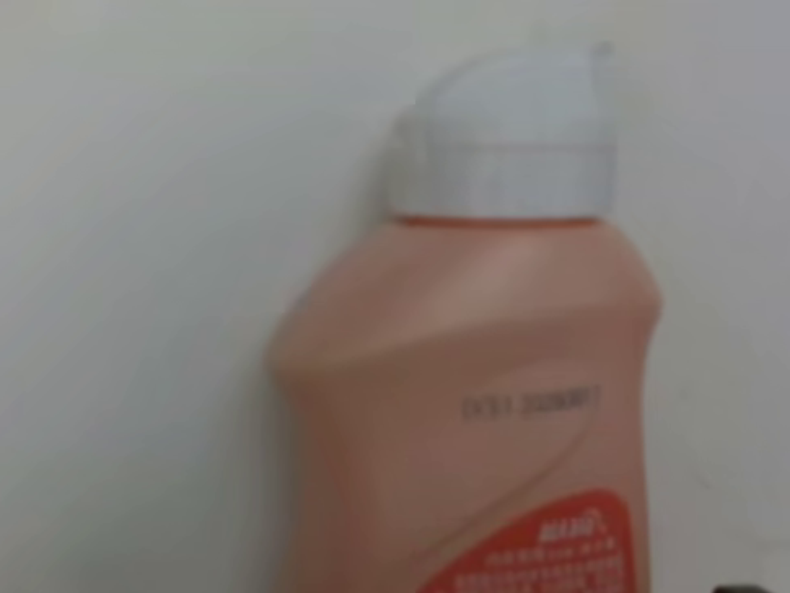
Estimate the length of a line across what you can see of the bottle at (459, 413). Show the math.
Real size ~ 4.7 cm
Opposite edges: (295, 413), (640, 414)
Apparent size = sqrt((640 - 295)**2 + (414 - 413)**2) = 345 px
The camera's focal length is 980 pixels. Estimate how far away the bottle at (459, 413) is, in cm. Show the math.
Distance = focal length * real size / apparent size = 980 * 4.7 / 345 = 13.4 cm
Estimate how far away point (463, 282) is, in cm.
12.0
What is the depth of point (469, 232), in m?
0.12
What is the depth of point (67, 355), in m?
0.14
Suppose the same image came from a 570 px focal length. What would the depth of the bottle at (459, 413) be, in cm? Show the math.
Distance = focal length * real size / apparent size = 570 * 4.7 / 345 = 7.8 cm
